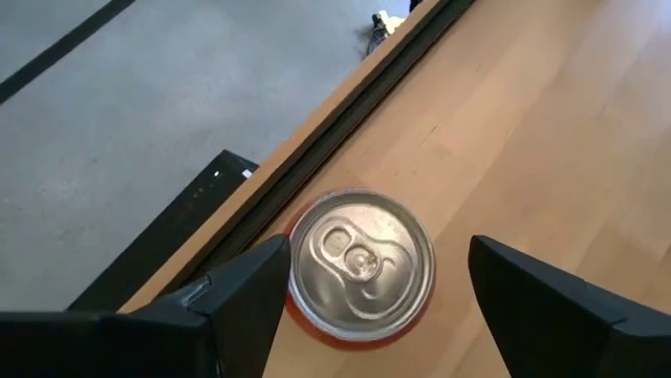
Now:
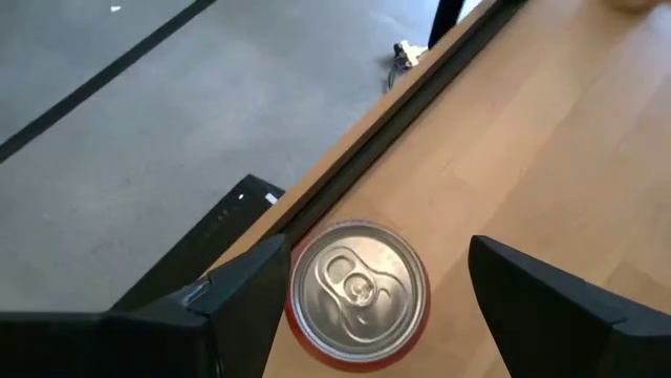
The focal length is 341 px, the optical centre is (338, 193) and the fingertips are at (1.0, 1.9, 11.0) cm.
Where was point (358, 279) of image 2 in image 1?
[359, 251]
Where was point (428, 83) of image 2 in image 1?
[405, 51]
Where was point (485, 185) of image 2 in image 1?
[471, 150]
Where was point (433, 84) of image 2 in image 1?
[411, 52]
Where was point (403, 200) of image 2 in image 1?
[385, 168]
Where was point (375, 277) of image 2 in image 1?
[378, 248]
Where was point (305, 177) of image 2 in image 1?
[278, 152]
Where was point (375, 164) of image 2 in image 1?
[355, 133]
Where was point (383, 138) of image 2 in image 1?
[361, 107]
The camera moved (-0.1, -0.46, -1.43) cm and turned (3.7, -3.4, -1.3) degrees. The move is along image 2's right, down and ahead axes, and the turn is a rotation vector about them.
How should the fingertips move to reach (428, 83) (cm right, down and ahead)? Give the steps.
Same point in image 1: (405, 51)
Lens distortion: small
Without the rotation = (405, 51) rotated by (-3.7, 3.4, 1.3) degrees = (427, 76)
Disparity in y = 76 - 83 = -7 px, too small to triangulate
Depth ≈ 29.0 cm
Right of the camera = (x - centre x) × depth / focal length = (428 - 338) × 29.0 / 341 = 7.7 cm
Down from the camera = (y - centre y) × depth / focal length = (83 - 193) × 29.0 / 341 = -9.4 cm
Offset = (right, down, depth) - fingertips = (7.7, -9.4, 29.0) - (1.0, 1.9, 11.0) = (6.7, -11.3, 18.0) cm
Is that point where the fingertips would close? no
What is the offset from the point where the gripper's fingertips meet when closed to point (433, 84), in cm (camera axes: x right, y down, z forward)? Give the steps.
Same point in image 1: (411, 52)
Lens distortion: small
Without the rotation = (411, 52) rotated by (-3.7, 3.4, 1.3) degrees = (433, 77)
Disparity in y = 77 - 84 = -7 px, too small to triangulate
Depth ≈ 29.1 cm
Right of the camera = (x - centre x) × depth / focal length = (433 - 338) × 29.1 / 341 = 8.1 cm
Down from the camera = (y - centre y) × depth / focal length = (84 - 193) × 29.1 / 341 = -9.3 cm
Offset = (right, down, depth) - fingertips = (8.1, -9.3, 29.1) - (1.0, 1.9, 11.0) = (7.1, -11.2, 18.1) cm
Is that point where the fingertips would close? no
